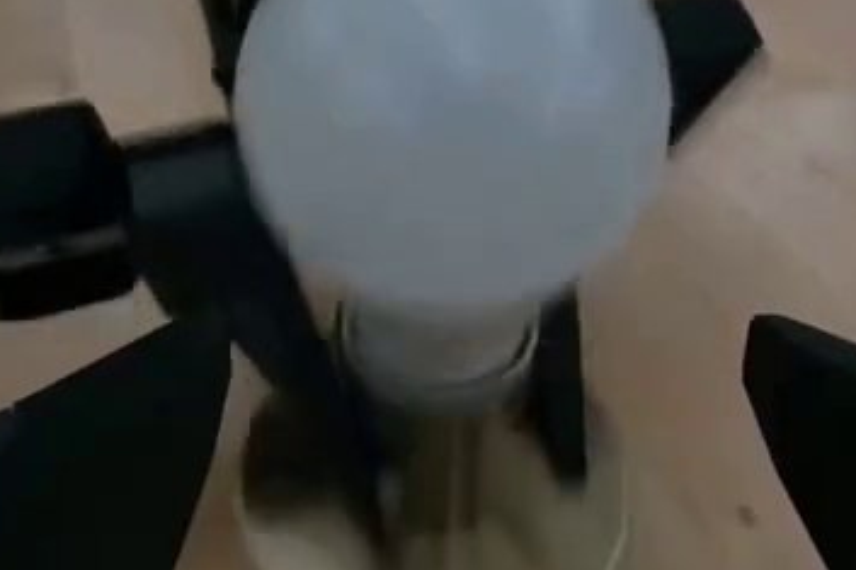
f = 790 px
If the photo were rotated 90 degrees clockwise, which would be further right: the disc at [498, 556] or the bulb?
the bulb
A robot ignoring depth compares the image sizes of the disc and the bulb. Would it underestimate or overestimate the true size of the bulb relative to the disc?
overestimate
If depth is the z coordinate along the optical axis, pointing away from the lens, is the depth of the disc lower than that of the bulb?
no
